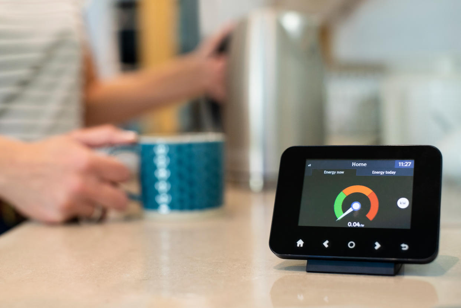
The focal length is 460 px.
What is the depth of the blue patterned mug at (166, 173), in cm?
58.6
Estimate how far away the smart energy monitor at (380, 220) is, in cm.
34.8
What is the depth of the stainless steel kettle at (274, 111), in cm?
80.1
